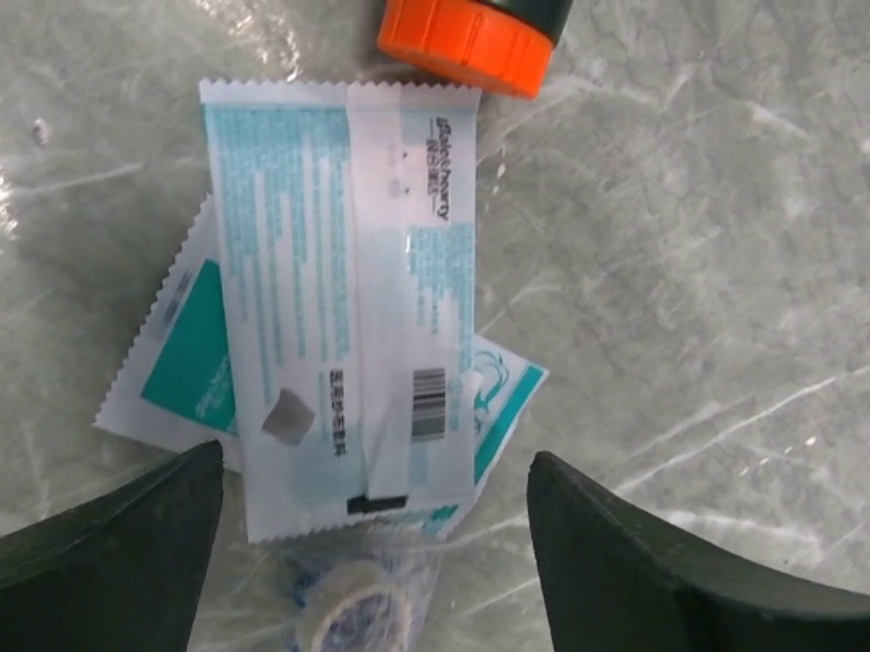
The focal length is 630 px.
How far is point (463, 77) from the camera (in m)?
0.121
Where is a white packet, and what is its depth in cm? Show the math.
Position in the image: (349, 247)
Endpoints: (339, 85), (339, 523)
Size in pixels = 523 - 85 = 438 px
Physical size ≈ 10.4 cm
Depth = focal length · physical size / size in pixels = 630 · 10.4 / 438 = 15.0 cm
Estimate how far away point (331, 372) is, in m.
0.147
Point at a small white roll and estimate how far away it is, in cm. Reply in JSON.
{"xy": [353, 628], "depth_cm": 17.5}
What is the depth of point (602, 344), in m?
0.177
